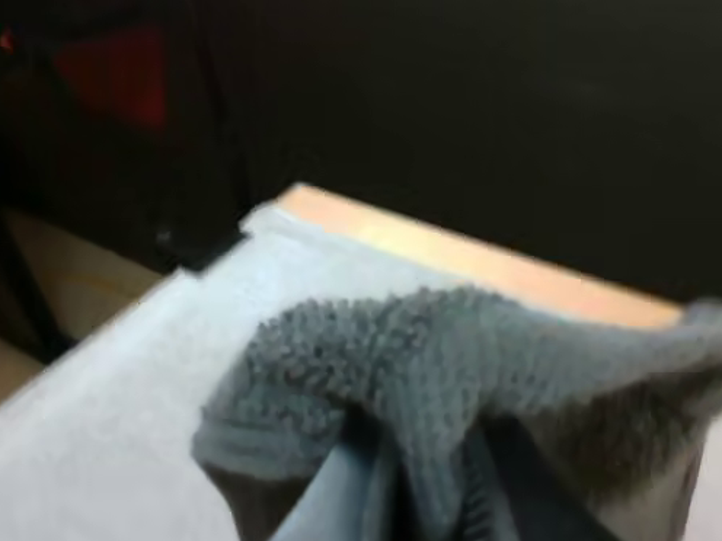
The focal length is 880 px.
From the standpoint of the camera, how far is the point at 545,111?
2.673 feet

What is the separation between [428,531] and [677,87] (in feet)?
2.278

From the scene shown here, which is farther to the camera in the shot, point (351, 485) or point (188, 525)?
point (188, 525)

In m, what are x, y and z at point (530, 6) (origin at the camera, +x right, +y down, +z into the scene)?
(0.145, -0.227, 0.760)

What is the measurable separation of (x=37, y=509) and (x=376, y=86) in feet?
1.773

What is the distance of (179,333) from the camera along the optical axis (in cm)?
68.3

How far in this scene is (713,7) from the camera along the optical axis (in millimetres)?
665

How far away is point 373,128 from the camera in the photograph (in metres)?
0.966

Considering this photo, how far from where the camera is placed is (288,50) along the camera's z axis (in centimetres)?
96.9

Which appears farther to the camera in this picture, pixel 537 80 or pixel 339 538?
pixel 537 80

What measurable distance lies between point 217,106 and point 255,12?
12.0 cm

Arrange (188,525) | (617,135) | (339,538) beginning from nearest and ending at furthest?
(339,538) → (188,525) → (617,135)

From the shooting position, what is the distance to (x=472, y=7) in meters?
0.796

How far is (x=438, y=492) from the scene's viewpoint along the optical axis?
100 mm

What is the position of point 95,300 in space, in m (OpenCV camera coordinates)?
(-0.479, 0.054, 1.617)

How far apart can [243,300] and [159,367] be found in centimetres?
8.6

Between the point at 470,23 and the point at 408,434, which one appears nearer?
the point at 408,434

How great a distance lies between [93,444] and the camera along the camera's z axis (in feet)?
1.996

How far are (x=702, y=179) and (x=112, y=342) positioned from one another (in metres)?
0.505

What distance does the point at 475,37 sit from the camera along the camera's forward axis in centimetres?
81.4

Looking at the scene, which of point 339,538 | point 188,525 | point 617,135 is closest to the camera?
point 339,538

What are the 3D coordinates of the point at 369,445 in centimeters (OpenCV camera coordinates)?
(0.1, 1.9, 9.8)

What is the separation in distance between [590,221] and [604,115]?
0.124m
